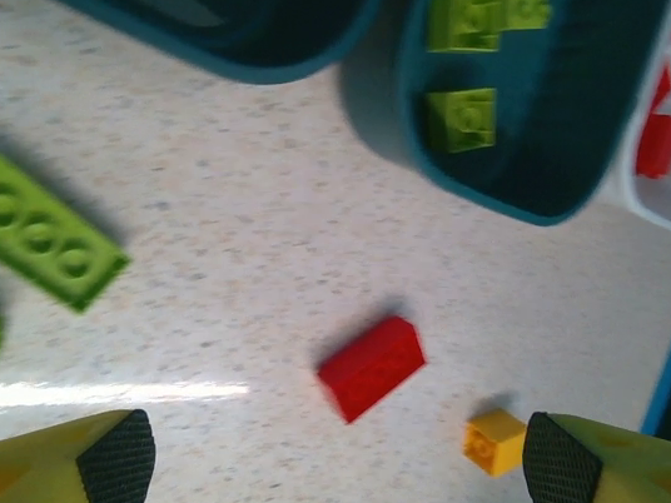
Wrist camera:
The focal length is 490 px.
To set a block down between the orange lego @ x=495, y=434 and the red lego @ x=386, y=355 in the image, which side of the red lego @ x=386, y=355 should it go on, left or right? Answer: Right.
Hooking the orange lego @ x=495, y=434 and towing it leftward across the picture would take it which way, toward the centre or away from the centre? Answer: Toward the centre.
